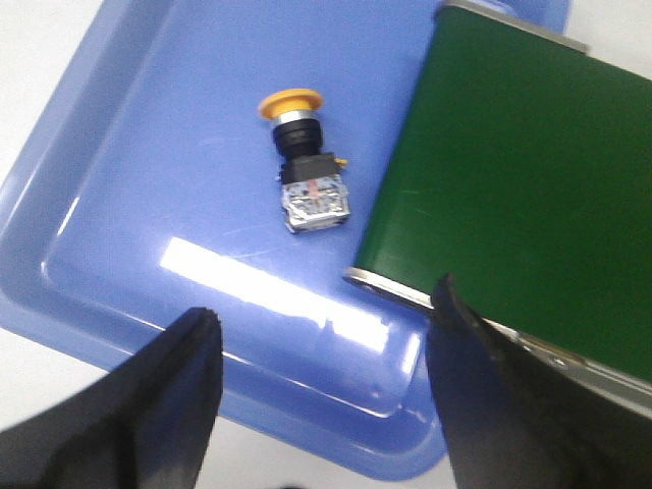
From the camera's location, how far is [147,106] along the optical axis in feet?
1.01

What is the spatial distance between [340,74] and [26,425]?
29.0 centimetres

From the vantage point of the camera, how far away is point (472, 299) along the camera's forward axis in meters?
0.23

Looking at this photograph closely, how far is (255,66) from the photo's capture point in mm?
323

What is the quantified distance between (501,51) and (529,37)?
18 mm

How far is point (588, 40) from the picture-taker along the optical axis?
13.96 inches

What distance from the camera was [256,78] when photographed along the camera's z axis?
32.1 cm

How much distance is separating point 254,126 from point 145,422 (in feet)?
0.83

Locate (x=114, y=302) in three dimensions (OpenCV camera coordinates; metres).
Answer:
(-0.117, 0.044, 0.278)

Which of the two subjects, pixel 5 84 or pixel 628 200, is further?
pixel 5 84

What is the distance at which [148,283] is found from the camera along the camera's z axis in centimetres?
28.2

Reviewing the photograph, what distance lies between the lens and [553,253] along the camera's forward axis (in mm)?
237

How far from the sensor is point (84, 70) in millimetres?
285

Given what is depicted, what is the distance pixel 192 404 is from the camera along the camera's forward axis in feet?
0.32

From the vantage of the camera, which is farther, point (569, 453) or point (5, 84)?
point (5, 84)

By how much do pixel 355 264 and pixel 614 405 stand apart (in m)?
0.16

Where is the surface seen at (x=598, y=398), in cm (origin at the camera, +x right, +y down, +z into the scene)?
(4.0, 2.6, 7.5)

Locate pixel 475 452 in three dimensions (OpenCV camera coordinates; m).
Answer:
(0.028, 0.043, 0.094)

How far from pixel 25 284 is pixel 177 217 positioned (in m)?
0.08

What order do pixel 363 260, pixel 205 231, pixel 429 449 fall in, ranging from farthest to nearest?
pixel 205 231 → pixel 429 449 → pixel 363 260

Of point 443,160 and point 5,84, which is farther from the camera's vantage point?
point 5,84

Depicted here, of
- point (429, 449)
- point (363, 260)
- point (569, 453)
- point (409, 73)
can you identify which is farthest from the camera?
point (409, 73)

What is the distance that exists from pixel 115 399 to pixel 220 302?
0.21 m
